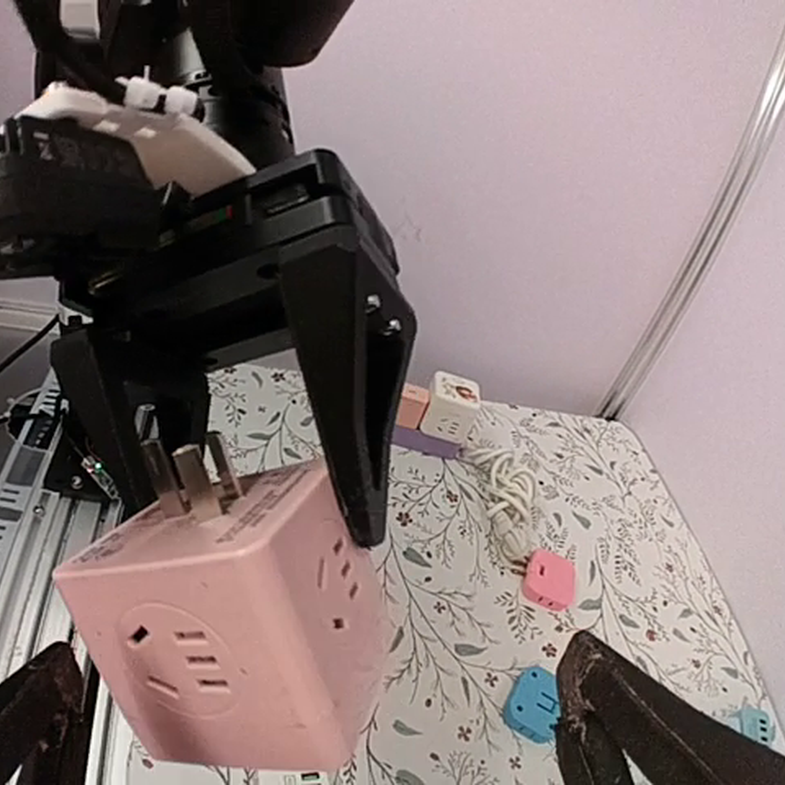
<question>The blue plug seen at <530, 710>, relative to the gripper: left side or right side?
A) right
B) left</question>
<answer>A</answer>
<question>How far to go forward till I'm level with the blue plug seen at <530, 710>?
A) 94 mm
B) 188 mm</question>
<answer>B</answer>
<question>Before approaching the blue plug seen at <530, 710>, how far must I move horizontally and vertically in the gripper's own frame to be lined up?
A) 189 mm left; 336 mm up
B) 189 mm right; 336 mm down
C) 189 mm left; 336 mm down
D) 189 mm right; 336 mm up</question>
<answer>B</answer>
